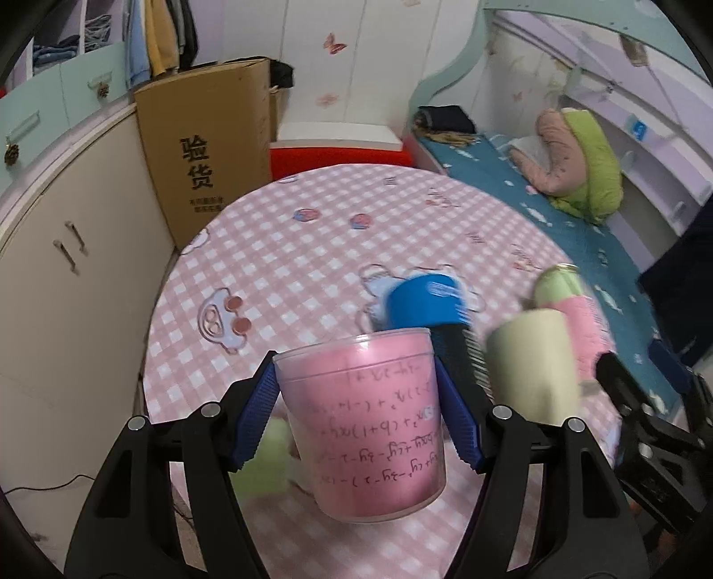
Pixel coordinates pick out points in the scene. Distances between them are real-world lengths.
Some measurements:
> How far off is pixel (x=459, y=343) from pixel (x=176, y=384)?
Best guess: 21.4 cm.
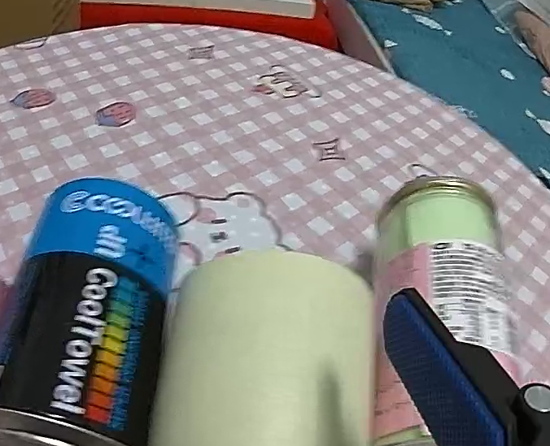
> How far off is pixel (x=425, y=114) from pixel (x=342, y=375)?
Best guess: 31.3 cm.
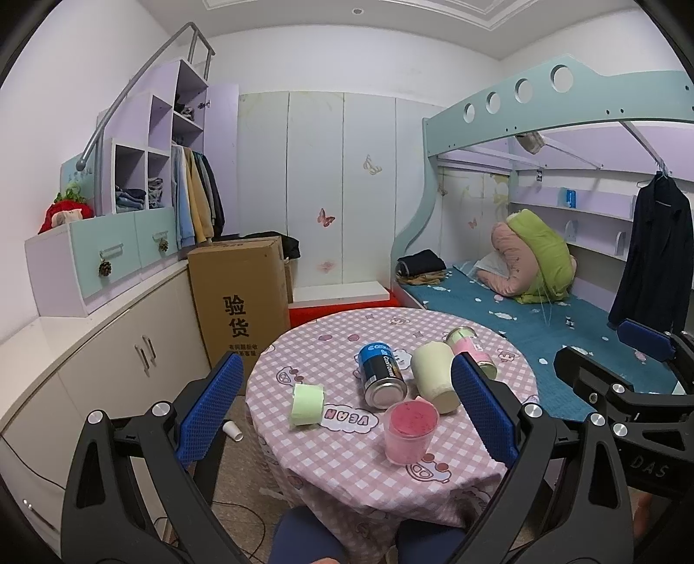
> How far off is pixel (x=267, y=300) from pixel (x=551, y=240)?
Best guess: 174.1 cm.
